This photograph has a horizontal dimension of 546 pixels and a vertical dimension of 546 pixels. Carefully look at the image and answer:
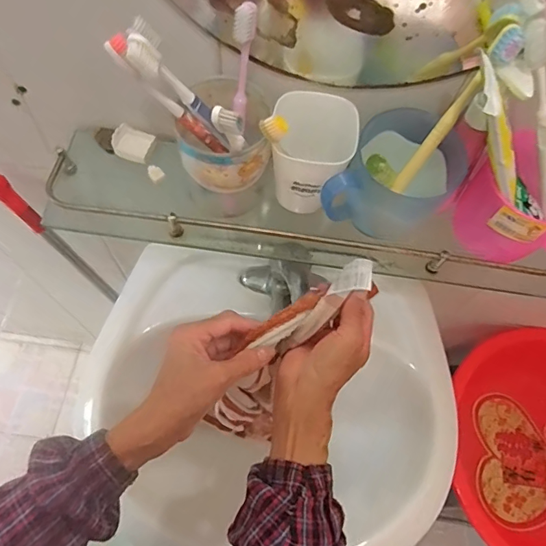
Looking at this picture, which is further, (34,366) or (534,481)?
(34,366)

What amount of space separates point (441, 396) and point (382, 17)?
1.518 ft

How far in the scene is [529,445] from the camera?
822 mm

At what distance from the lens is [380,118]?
14.48 inches

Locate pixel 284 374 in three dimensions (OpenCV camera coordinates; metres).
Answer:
(0.010, 0.087, 0.384)

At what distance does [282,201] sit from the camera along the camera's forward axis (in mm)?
452

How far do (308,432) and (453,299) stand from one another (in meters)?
0.480

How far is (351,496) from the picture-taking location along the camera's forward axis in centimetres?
58.2

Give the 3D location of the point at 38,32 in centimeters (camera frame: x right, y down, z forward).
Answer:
(-22.5, -23.1, 43.0)

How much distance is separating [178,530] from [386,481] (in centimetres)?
28.0

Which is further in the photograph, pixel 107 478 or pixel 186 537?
pixel 186 537

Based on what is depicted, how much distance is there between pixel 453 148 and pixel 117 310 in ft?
1.562

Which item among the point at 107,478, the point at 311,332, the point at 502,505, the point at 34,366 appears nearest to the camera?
the point at 107,478

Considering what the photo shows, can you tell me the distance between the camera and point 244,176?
1.241 ft

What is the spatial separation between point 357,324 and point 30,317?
3.854 feet

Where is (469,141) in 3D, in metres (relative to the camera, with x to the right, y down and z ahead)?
(0.167, -0.111, 0.381)

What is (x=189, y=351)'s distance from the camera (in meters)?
0.360

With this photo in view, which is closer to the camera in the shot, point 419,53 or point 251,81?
point 251,81

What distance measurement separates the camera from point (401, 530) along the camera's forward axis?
54.5 cm

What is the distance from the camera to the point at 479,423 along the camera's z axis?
33.03 inches

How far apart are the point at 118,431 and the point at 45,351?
3.459 feet

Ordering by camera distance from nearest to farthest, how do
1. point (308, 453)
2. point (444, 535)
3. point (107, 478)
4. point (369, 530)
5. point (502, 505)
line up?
point (107, 478) < point (308, 453) < point (369, 530) < point (502, 505) < point (444, 535)

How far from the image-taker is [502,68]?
12.66 inches
